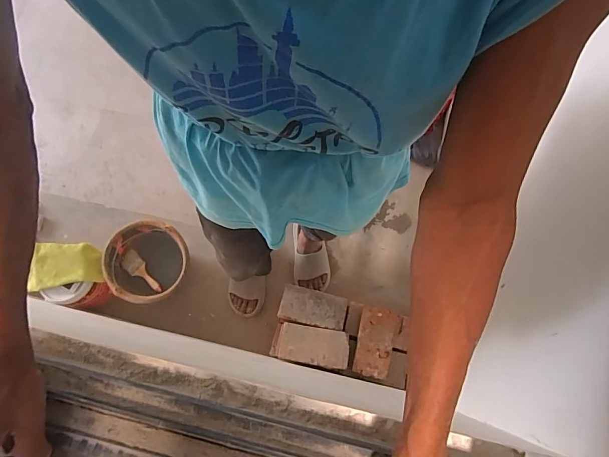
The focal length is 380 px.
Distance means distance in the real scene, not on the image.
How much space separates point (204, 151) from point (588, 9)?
355 mm

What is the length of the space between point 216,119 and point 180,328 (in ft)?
3.384

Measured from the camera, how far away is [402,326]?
3.666 ft

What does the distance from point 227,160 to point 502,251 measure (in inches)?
11.64

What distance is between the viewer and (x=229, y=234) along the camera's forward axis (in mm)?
651

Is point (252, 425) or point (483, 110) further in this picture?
point (252, 425)

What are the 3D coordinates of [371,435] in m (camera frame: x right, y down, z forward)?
(0.073, 0.227, 0.413)

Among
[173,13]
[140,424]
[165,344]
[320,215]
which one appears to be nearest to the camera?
[173,13]

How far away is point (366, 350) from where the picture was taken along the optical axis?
1059 millimetres

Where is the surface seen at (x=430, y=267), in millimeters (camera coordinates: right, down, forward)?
(111, 34, 332)

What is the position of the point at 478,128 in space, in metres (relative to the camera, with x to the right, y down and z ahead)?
(0.122, -0.070, 0.264)

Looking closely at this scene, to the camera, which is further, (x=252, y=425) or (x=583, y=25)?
(x=252, y=425)

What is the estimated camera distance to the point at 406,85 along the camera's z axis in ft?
0.823

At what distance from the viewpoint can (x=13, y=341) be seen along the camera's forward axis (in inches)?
14.08

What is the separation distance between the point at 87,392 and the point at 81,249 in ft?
2.833

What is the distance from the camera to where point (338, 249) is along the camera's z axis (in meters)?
1.300

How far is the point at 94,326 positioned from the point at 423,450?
2.371ft

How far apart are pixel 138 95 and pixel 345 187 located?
61.09 inches

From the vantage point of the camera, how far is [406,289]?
122.6cm

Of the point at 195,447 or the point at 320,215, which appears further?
the point at 320,215

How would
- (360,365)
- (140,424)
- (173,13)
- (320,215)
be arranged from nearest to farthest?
(173,13)
(140,424)
(320,215)
(360,365)

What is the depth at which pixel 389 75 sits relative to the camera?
0.778 feet

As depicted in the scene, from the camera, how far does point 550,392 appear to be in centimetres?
46.3
